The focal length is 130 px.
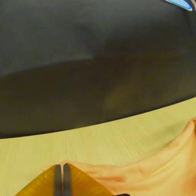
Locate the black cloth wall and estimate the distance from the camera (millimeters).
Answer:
(44, 59), 223 millimeters

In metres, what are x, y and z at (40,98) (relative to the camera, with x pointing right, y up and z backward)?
(-0.118, 0.000, -0.251)

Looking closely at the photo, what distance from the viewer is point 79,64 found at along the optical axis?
9.85 inches

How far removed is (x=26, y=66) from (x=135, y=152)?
0.960 feet

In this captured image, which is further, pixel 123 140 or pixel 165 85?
pixel 165 85

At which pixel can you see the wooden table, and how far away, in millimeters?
[12,156], 204 millimeters

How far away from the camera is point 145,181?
16.4 cm

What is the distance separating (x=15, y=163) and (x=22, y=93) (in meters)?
0.170

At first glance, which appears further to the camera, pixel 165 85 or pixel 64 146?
pixel 165 85

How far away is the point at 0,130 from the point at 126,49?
37.6 cm

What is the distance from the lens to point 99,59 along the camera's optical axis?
0.848 ft

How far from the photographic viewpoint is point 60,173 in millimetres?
103

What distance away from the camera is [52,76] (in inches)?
9.49

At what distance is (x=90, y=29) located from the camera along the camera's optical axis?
228 millimetres

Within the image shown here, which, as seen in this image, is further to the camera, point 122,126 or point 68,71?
point 122,126

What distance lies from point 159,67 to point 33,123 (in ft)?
1.183

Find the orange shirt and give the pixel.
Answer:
(162,184)

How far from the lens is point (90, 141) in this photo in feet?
0.887

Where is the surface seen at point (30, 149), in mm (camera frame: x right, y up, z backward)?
(-140, -128, -234)

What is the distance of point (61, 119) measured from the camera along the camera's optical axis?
0.289 meters
